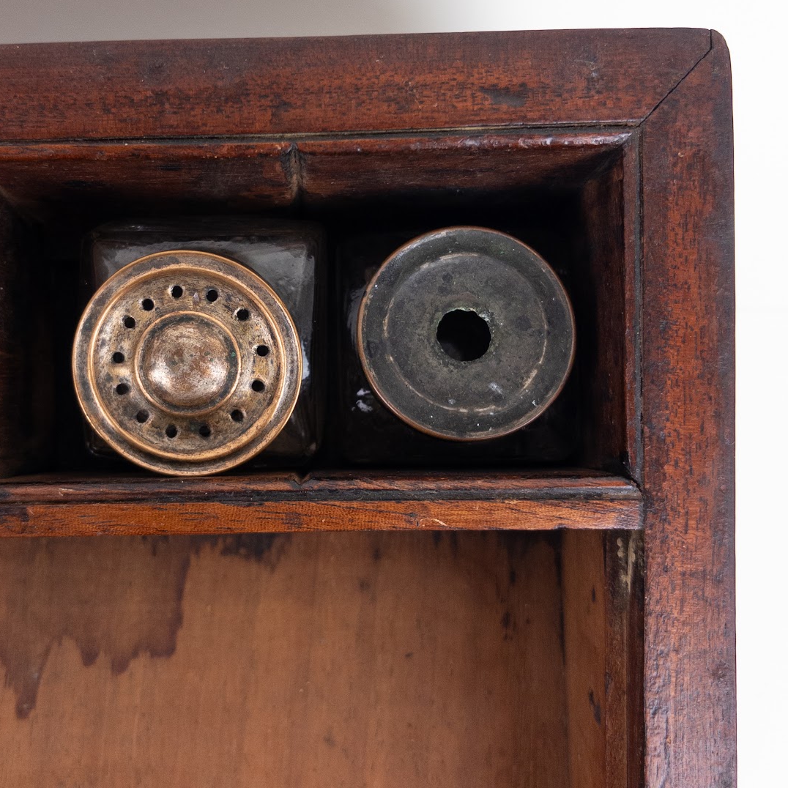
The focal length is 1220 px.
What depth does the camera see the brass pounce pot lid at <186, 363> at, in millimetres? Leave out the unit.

196

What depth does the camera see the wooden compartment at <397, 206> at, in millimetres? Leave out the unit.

218

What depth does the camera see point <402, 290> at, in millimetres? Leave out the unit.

206

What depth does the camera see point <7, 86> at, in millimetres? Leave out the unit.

192

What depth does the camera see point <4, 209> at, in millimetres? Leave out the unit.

206

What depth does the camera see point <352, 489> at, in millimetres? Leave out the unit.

189

